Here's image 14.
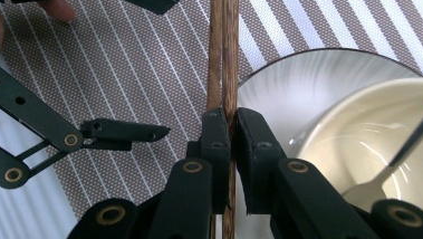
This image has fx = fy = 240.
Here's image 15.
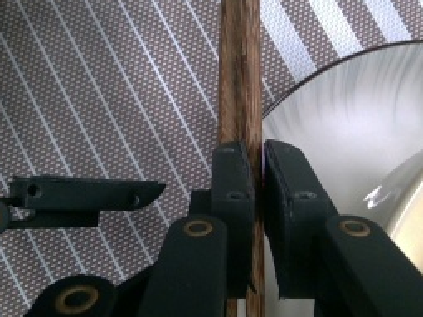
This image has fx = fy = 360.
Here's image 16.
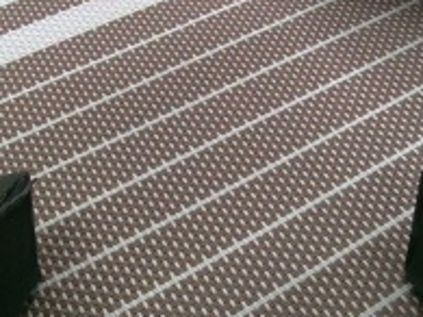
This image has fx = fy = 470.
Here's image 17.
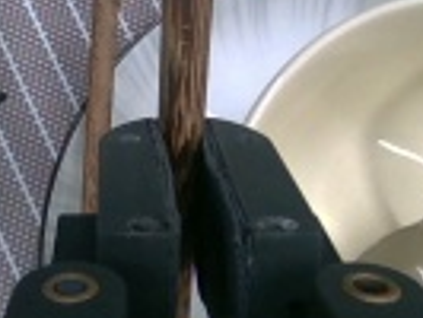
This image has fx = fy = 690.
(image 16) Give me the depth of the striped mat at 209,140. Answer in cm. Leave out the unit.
11.8

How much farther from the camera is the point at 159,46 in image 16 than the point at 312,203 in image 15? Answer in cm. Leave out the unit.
6.6

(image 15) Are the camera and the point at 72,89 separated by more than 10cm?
Yes.

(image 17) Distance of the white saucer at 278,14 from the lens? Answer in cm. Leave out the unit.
21.4

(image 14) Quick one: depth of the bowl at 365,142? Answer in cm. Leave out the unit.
15.0

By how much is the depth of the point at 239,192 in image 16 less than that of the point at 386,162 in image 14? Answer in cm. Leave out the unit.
4.0

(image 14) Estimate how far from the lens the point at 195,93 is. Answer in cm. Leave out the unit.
17.1

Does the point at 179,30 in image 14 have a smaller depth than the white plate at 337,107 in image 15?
No.

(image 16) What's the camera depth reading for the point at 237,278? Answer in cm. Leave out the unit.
10.0

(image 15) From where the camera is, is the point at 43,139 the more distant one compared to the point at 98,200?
Yes.

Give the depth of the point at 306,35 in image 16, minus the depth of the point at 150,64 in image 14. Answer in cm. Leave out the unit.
-3.4

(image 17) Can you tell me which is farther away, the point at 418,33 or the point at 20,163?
point at 20,163

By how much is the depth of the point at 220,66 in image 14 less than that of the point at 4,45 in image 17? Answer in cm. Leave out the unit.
11.5

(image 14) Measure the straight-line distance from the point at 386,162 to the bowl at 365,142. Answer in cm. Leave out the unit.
1.8

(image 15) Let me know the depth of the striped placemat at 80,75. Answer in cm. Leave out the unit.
15.4

